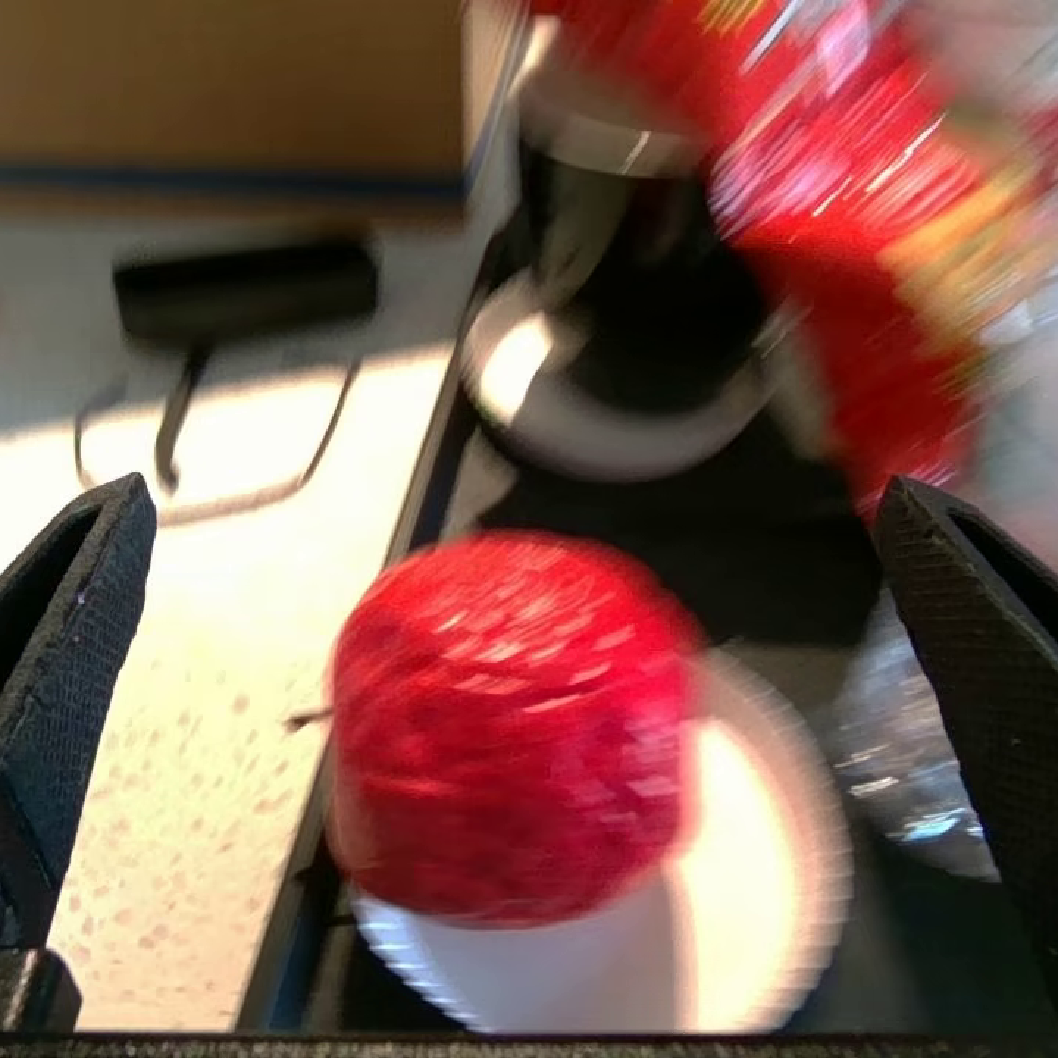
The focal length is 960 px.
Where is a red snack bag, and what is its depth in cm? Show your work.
Pixel: (513, 651)
Opposite edges: (491, 925), (524, 534)
Size in pixels = √((524 − 491)² + (925 − 534)²) = 392 px
Real size ≈ 7.8 cm
Distance from the camera = focal length × real size / size in pixels = 960 × 7.8 / 392 = 19.1 cm
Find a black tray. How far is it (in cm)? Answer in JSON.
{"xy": [925, 964], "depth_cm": 21.5}
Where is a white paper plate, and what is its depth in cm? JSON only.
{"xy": [695, 957], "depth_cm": 21.0}
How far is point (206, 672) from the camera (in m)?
0.275
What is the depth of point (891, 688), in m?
0.225
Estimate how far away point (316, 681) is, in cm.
27.2
